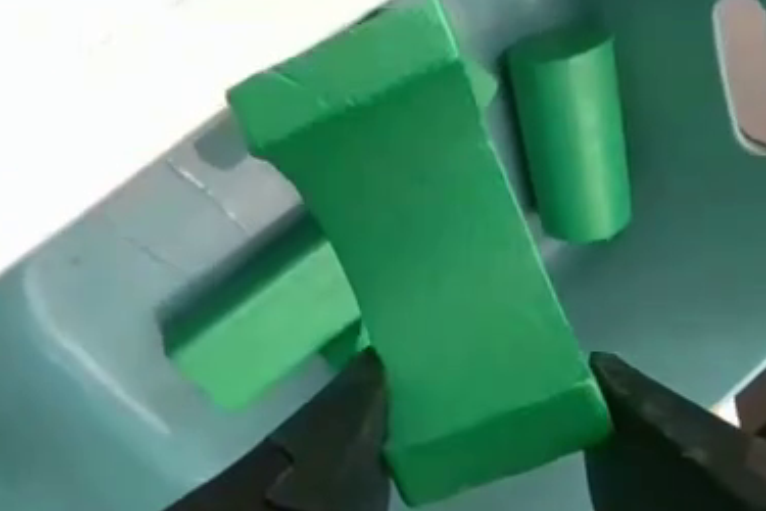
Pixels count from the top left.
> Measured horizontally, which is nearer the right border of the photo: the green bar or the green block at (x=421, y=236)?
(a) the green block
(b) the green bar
a
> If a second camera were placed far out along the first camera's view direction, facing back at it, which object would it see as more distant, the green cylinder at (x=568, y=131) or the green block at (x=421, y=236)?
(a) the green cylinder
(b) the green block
b
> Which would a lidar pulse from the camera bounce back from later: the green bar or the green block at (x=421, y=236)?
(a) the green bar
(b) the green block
a
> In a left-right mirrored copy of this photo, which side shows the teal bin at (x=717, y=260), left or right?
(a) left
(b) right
a
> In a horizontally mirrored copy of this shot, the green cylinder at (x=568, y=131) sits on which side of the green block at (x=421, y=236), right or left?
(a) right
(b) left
b
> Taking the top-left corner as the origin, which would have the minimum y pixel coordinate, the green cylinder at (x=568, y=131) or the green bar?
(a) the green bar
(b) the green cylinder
b
